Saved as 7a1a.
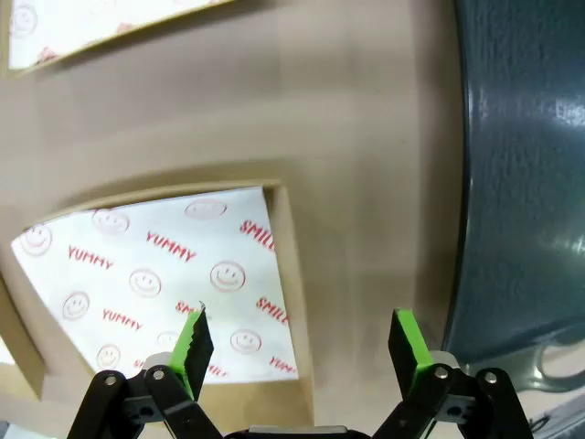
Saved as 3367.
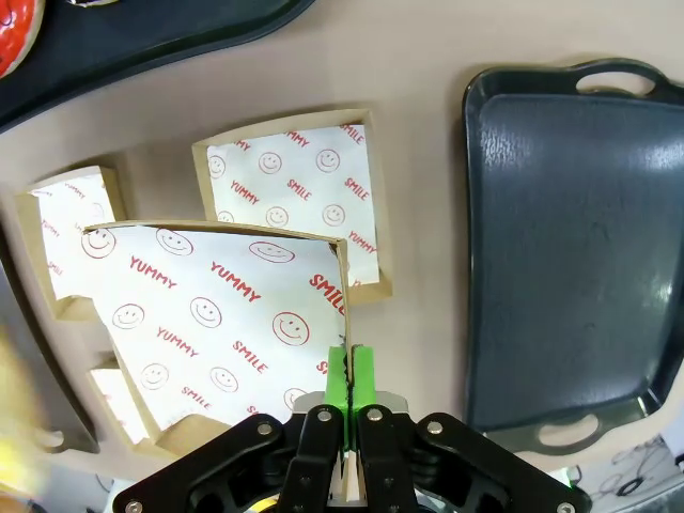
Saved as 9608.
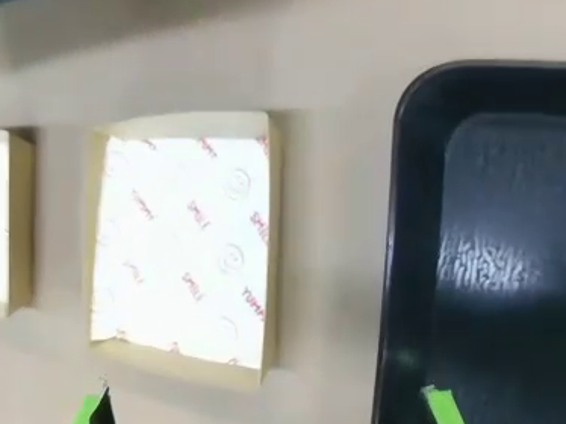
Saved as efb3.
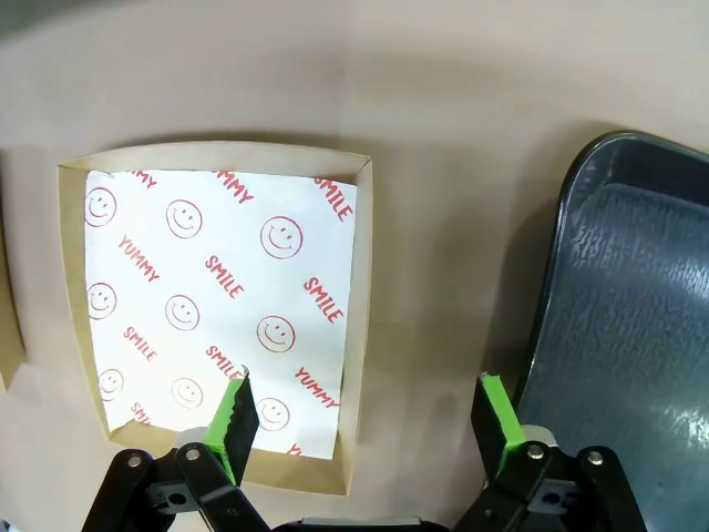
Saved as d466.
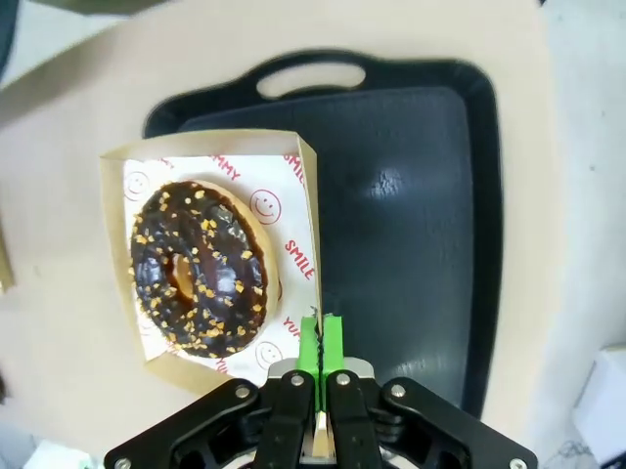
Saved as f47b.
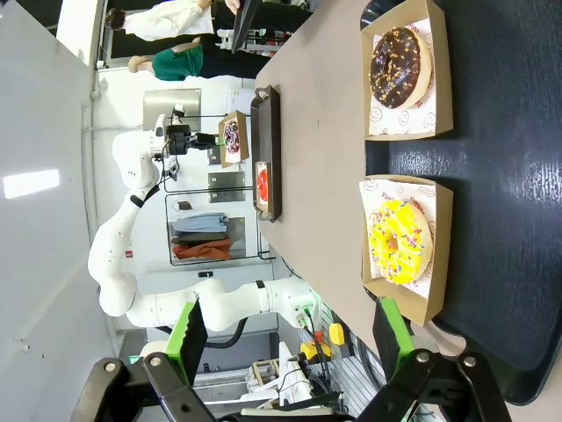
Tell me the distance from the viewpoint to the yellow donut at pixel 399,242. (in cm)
31.8
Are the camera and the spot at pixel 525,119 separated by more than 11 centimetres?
yes
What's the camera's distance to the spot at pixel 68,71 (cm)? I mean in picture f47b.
274.6
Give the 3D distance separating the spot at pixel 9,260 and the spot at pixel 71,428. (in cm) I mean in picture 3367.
26.8
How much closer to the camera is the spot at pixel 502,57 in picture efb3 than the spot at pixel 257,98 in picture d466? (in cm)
13.6
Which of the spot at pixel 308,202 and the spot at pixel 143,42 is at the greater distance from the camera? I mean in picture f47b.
spot at pixel 143,42
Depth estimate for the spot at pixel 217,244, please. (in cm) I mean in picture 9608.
31.6
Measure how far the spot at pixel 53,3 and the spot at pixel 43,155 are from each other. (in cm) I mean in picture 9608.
12.3
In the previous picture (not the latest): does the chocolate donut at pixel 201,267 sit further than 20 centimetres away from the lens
no
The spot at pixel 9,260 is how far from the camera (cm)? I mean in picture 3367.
33.1
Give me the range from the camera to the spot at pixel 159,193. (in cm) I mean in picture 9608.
33.5
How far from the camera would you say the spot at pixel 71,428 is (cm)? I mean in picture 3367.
43.5
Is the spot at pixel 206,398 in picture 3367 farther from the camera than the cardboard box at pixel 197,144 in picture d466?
yes
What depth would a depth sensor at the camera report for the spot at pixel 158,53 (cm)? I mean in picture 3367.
25.2
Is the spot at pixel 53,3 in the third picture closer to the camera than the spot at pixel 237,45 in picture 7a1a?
no
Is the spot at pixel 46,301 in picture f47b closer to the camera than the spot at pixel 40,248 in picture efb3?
no
